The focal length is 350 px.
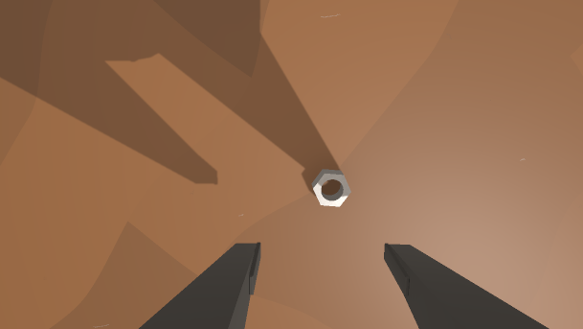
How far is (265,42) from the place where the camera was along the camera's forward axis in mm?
129

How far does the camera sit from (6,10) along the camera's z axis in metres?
0.124

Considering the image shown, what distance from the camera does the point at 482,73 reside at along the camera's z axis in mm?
133

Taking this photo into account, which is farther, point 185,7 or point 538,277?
point 538,277

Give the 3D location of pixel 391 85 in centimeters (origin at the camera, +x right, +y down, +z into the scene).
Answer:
(3.8, -3.0, 13.3)

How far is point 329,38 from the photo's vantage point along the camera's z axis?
0.129 meters

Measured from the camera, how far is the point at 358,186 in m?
0.143

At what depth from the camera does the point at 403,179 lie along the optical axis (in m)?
0.143

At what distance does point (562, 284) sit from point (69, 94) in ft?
0.715

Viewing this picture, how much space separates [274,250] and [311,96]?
0.214 feet

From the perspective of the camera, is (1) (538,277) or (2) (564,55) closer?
(2) (564,55)

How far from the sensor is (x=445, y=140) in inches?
5.48

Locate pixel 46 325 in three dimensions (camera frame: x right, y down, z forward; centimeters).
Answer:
(-10.6, 7.0, 15.4)

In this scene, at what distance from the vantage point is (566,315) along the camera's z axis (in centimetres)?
16.0

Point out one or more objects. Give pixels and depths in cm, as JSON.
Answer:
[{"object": "nut", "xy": [335, 197], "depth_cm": 14.0}]

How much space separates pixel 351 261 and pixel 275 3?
0.349 ft
